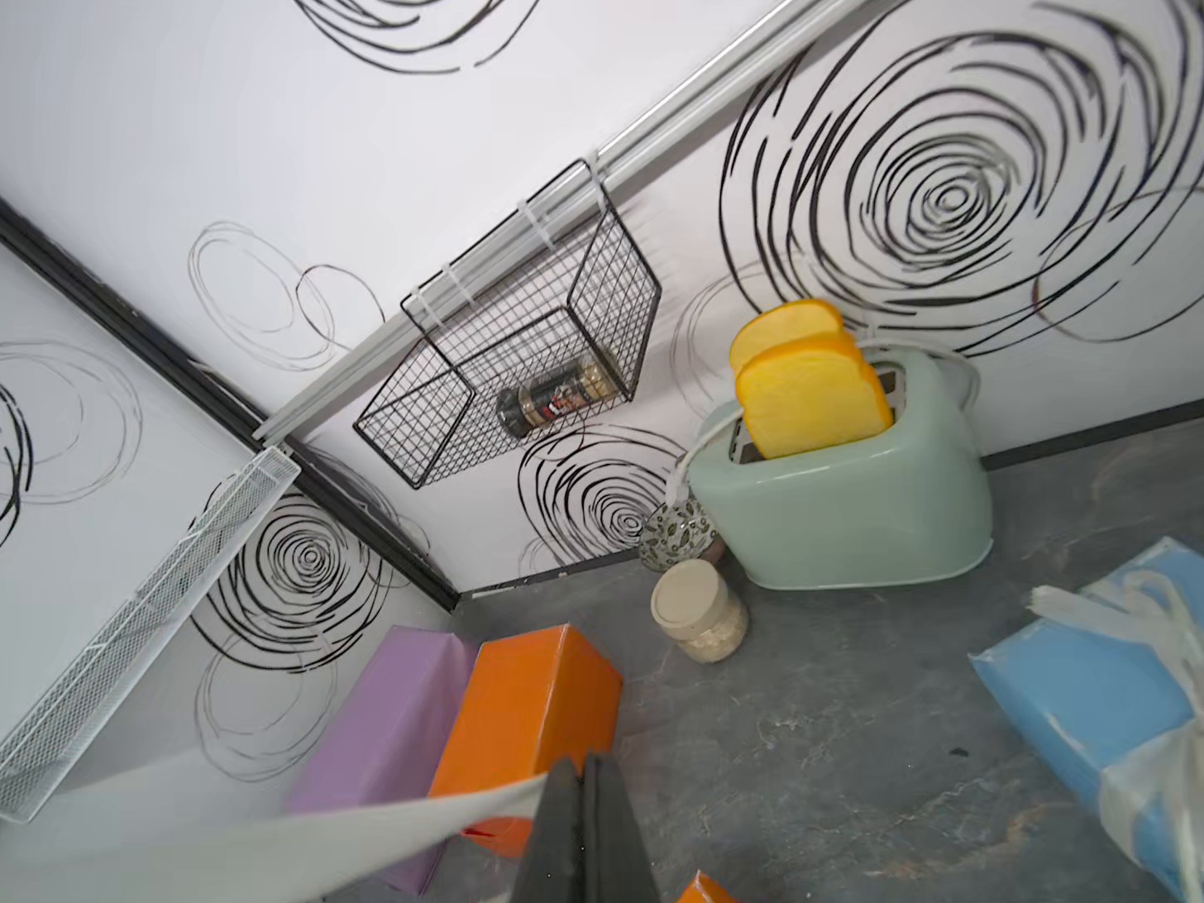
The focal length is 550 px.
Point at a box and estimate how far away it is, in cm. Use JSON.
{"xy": [539, 713], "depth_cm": 54.0}
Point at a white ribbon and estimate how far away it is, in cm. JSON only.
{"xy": [1178, 768], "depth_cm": 27.2}
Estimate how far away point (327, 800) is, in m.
0.622
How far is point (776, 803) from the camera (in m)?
0.460
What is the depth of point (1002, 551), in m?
0.478
